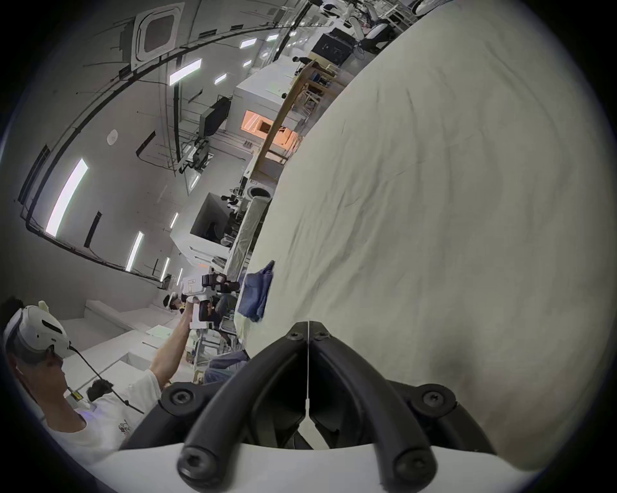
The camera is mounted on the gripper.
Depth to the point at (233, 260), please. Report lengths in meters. 1.794 meters or so.
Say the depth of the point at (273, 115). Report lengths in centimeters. About 562.6 centimeters from the camera.
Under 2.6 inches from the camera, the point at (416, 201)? Nope.
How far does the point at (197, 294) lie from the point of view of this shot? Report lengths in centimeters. The point at (197, 294) sits about 54.8 centimeters away.
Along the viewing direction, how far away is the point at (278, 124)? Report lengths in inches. Roughly 65.6 inches.
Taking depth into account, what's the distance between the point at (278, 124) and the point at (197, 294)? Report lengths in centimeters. About 185.9 centimeters apart.
